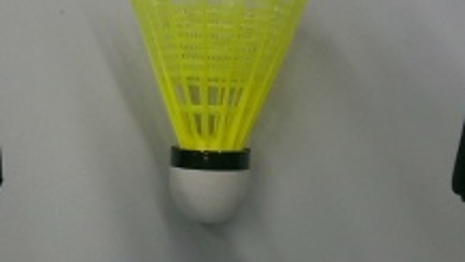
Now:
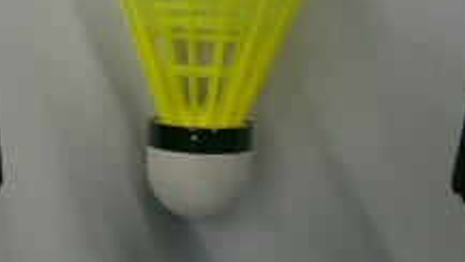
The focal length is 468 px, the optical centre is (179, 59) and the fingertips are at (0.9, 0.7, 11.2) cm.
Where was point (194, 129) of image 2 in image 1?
[206, 152]
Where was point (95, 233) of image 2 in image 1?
[126, 238]
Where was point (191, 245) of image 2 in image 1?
[203, 246]
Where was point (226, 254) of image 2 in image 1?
[232, 252]
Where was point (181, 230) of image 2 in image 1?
[195, 233]
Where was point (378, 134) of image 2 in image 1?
[350, 157]
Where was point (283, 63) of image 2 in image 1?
[272, 104]
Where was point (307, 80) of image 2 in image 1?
[291, 117]
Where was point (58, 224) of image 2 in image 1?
[96, 232]
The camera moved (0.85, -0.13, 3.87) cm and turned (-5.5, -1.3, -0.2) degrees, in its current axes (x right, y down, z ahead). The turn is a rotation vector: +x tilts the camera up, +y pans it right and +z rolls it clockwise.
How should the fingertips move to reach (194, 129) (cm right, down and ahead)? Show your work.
Match in image 1: (206, 152)
Lens distortion: small
Without the rotation = (206, 152) rotated by (5.5, 1.3, 0.2) degrees = (216, 106)
Disparity in y = 106 - 129 = -23 px
Pixels from centre = 106 - 59 = 47 px
Depth = (focal length * move down - pixels from centre * move ahead) / disparity = (468 * (-0.13) - 47 * 3.87) / (-23) = (-60.84 - 181.89) / (-23) = -242.73 / (-23) = 10.6 cm
Right of the camera = (x - centre x) * depth / focal length = (194 - 179) * 10.6 / 468 = 0.3 cm
Down from the camera = (y - centre y) * depth / focal length = (129 - 59) * 10.6 / 468 = 1.6 cm
Offset = (right, down, depth) - fingertips = (0.3, 1.6, 10.6) - (0.9, 0.7, 11.2) = (-0.6, 0.9, -0.6) cm
Would closing now pinch that exact spot? yes
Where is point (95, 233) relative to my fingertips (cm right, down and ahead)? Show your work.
Match in image 1: (126, 238)
Lens distortion: small
Without the rotation = (126, 238) rotated by (5.5, 1.3, 0.2) degrees = (138, 188)
Disparity in y = 188 - 233 = -45 px
Pixels from centre = 188 - 59 = 129 px
Depth = (focal length * move down - pixels from centre * move ahead) / disparity = (468 * (-0.13) - 129 * 3.87) / (-45) = (-60.84 - 499.23) / (-45) = -560.07 / (-45) = 12.4 cm
Right of the camera = (x - centre x) * depth / focal length = (95 - 179) * 12.4 / 468 = -2.2 cm
Down from the camera = (y - centre y) * depth / focal length = (233 - 59) * 12.4 / 468 = 4.6 cm
Offset = (right, down, depth) - fingertips = (-2.2, 4.6, 12.4) - (0.9, 0.7, 11.2) = (-3.1, 3.9, 1.2) cm
Would closing now pinch that exact spot? no
